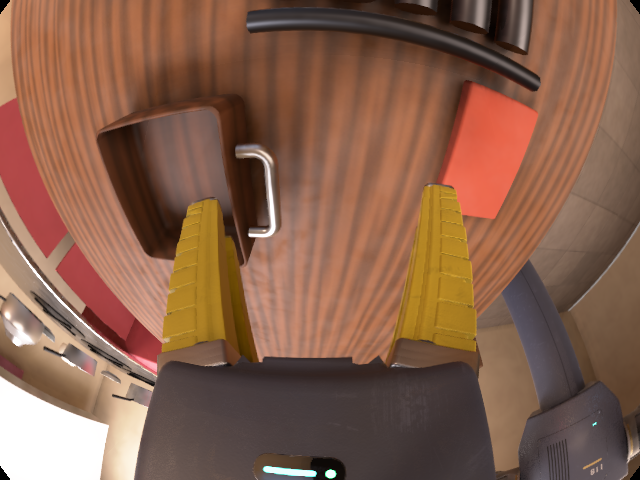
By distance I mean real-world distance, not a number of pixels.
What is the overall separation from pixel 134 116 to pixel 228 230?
0.15 meters

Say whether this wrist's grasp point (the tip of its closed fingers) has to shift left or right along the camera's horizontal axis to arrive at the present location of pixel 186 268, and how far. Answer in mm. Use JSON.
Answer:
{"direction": "left", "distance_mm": 56}

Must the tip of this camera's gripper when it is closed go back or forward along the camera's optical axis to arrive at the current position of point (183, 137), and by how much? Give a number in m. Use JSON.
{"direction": "forward", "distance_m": 0.019}

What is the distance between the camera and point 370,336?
0.40 meters

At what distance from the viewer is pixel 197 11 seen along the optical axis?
0.10m

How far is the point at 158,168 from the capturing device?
184 mm

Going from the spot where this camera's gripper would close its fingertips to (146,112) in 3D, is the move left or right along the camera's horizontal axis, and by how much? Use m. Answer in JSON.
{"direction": "left", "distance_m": 0.127}

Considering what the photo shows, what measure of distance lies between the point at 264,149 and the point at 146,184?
150 mm

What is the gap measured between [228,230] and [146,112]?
0.14 metres

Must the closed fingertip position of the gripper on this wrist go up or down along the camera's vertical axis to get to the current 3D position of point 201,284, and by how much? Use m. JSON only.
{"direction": "down", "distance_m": 0.031}

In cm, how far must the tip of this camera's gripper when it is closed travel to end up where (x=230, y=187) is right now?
6.4

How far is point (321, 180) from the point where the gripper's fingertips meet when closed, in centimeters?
6.3

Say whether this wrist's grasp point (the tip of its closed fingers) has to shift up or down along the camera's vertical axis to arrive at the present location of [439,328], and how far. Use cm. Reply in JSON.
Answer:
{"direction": "down", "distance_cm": 4.0}

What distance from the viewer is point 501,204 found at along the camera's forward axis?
0.606ft

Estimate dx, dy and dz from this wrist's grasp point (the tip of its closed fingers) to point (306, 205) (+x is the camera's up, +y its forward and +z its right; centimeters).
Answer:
(1.7, 7.0, -1.3)

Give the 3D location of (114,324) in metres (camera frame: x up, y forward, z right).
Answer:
(-0.364, 0.697, -0.885)

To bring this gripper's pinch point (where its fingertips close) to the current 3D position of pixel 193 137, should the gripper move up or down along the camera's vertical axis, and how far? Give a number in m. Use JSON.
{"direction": "up", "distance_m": 0.071}

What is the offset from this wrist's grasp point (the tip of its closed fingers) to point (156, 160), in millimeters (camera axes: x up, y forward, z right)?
(61, 32, -156)

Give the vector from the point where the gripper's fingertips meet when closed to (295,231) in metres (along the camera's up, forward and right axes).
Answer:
(-0.006, 0.092, -0.025)

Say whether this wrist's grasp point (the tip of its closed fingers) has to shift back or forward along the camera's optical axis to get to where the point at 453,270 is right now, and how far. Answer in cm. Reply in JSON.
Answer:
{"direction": "back", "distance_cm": 7.2}
